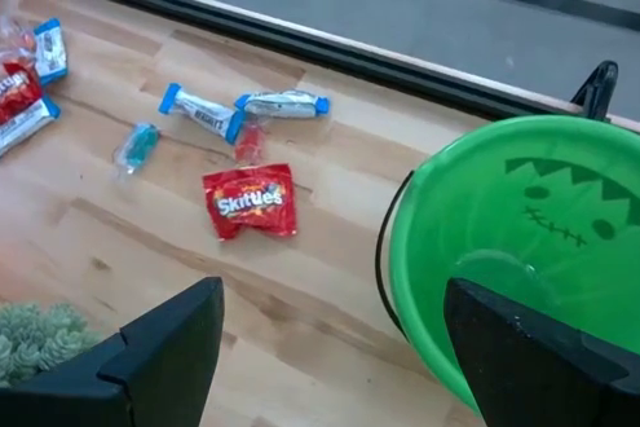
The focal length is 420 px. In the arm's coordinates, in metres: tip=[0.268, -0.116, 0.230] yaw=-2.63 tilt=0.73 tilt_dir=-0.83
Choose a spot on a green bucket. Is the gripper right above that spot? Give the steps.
Green bucket: at (566, 259)
Where the gripper would land: (381, 357)
Error right in the image ≈ 0.139 m
Error up in the image ≈ 0.065 m
Image right, in the arm's axes = (cos(yaw), sin(yaw)) = (cos(-2.63), sin(-2.63)) = (-0.872, -0.490)
Image up, in the arm's axes = (-sin(yaw), cos(yaw)) = (0.490, -0.872)
Move = error right · image right + error up · image up = 0.139 · (-0.872, -0.490) + 0.065 · (0.490, -0.872) = (-0.089, -0.125) m
New position = tip + move = (0.268, -0.116) + (-0.089, -0.125) = (0.179, -0.241) m
Distance to move = √((-0.089)² + (-0.125)²) = 0.153 m
Lined up (within 0.02 m)? 0.153 ≥ 0.02, so no
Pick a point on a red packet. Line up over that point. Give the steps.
Red packet: at (250, 202)
Where the gripper would land: (381, 357)
Error right in the image ≈ -0.106 m
Error up in the image ≈ 0.130 m
Image right, in the arm's axes = (cos(yaw), sin(yaw)) = (cos(-2.63), sin(-2.63)) = (-0.872, -0.490)
Image up, in the arm's axes = (-sin(yaw), cos(yaw)) = (0.490, -0.872)
Move = error right · image right + error up · image up = -0.106 · (-0.872, -0.490) + 0.130 · (0.490, -0.872) = (0.156, -0.061) m
New position = tip + move = (0.268, -0.116) + (0.156, -0.061) = (0.424, -0.177) m
Distance to move = √(0.156² + (-0.061)²) = 0.168 m
Lined up already (within 0.02 m)? 0.168 ≥ 0.02, so no
